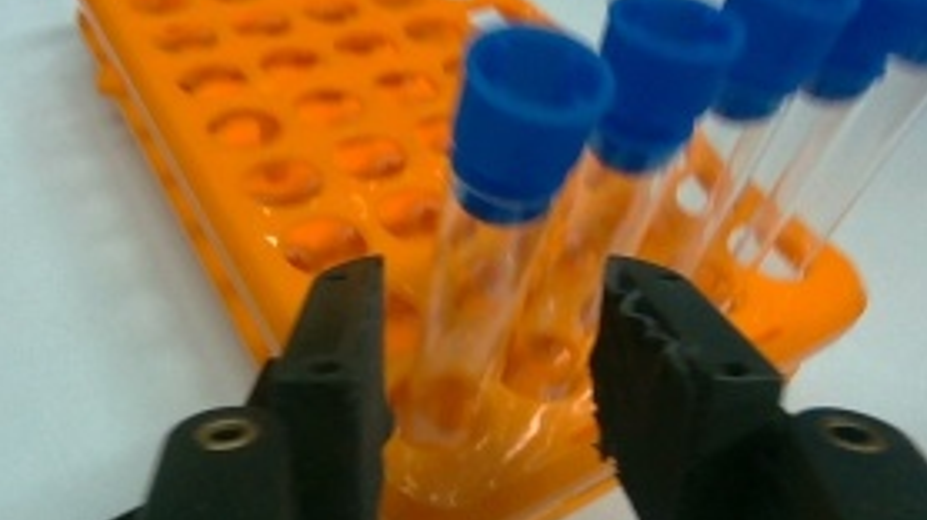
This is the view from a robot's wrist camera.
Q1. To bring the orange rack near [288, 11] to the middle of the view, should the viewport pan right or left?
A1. left

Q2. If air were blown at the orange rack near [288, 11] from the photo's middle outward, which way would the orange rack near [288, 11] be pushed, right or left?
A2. left

